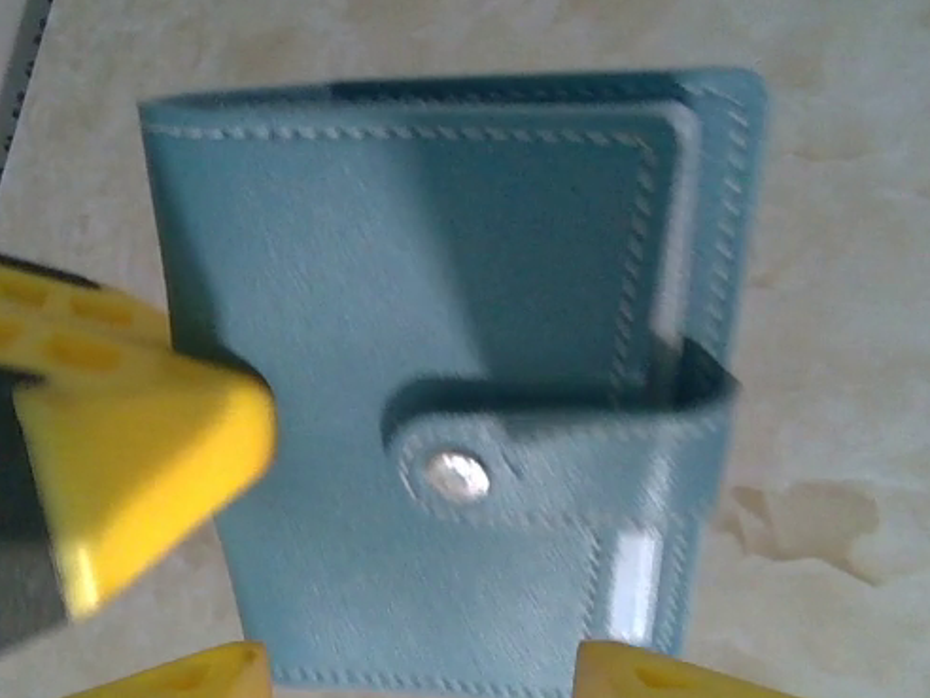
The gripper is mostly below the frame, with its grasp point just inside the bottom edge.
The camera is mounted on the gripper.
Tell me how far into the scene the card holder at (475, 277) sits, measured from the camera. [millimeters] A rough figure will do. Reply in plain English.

Depth: 101mm.

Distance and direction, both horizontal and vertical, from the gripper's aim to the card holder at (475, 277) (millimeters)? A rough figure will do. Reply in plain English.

The move is 7mm to the right and 43mm up.

